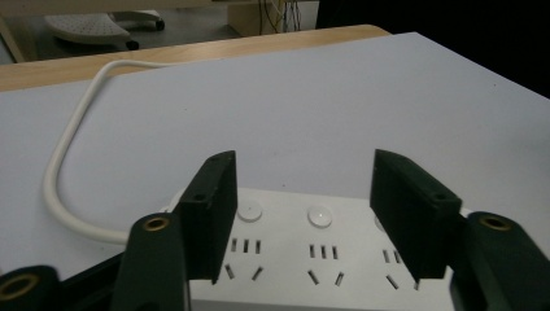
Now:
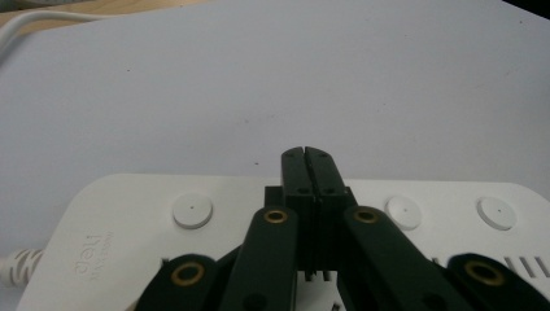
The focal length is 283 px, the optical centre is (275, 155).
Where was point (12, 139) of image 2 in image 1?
[110, 156]
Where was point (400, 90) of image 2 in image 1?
[392, 136]
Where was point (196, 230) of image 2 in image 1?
[252, 223]
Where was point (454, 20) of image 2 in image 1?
[441, 80]
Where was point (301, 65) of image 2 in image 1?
[317, 112]
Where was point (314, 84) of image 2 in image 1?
[326, 128]
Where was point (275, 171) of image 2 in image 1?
[297, 191]
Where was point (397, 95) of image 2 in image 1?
[390, 140]
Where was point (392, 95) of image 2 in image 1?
[386, 140]
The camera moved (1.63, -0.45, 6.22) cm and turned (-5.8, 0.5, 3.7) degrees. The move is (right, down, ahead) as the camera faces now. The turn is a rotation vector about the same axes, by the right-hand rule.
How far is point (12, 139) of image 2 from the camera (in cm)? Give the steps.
In image 1: (110, 156)
Lens distortion: small
Without the rotation = (110, 156) rotated by (5.8, -0.5, -3.7) degrees = (106, 138)
Shift in x = 106 - 12 = 94 px
Pixels from centre = 106 - 275 = -169 px
Depth = (focal length × move right - pixels from centre × move ahead) / shift = (283 × 1.63 - (-169) × 6.22) / 94 = (461.29 - (-1051.18)) / 94 = 1512.47 / 94 = 16.1 cm
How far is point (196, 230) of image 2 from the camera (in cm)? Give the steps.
In image 1: (252, 223)
Lens distortion: small
Without the rotation = (252, 223) rotated by (5.8, -0.5, -3.7) degrees = (253, 195)
Shift in x = 253 - 196 = 57 px
Pixels from centre = 253 - 275 = -22 px
Depth = (focal length × move right - pixels from centre × move ahead) / shift = (283 × 1.63 - (-22) × 6.22) / 57 = (461.29 - (-136.84)) / 57 = 598.13 / 57 = 10.5 cm
